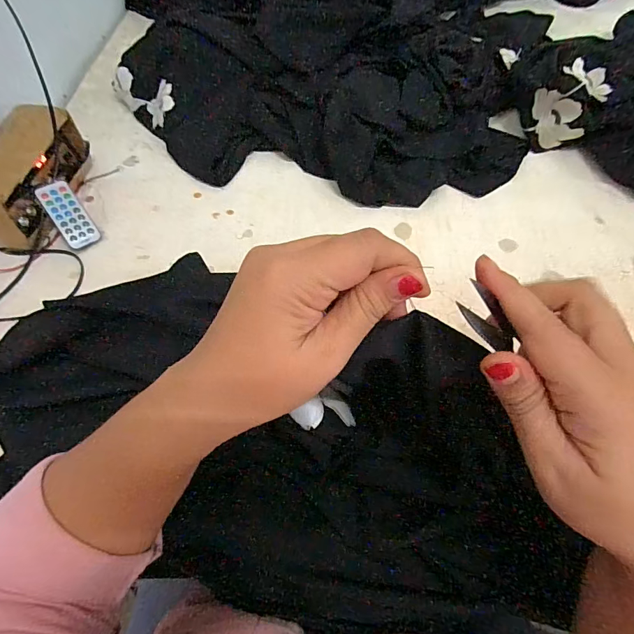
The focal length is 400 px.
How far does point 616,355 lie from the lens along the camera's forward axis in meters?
0.170

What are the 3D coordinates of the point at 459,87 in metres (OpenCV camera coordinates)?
(0.203, -0.327, 0.605)

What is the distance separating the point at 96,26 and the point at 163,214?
465 mm

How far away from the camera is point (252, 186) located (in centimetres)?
55.7

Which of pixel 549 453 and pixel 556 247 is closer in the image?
pixel 549 453

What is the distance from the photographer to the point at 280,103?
1.957ft

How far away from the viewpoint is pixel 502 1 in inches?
31.88

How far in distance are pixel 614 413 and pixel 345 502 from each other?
0.750 ft

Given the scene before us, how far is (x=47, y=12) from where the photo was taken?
1.992 feet

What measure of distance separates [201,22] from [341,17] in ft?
0.766

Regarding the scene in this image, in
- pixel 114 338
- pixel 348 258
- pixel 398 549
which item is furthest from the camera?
pixel 114 338

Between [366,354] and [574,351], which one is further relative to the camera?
[366,354]

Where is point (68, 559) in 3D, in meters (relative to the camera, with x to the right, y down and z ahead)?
(-0.134, 0.131, 0.202)

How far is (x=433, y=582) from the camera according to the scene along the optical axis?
293 mm

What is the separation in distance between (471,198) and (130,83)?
524 mm

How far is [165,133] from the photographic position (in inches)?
23.68

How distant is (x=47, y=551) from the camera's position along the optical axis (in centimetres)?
20.0

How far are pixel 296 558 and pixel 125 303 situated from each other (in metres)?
0.306

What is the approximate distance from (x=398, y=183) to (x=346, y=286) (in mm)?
420

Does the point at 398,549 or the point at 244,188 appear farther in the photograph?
the point at 244,188

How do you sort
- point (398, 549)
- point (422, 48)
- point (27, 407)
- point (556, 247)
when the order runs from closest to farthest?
1. point (398, 549)
2. point (27, 407)
3. point (556, 247)
4. point (422, 48)

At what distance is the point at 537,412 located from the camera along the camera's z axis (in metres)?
0.173

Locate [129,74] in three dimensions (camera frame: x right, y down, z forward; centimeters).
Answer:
(-27.8, -35.6, 60.2)
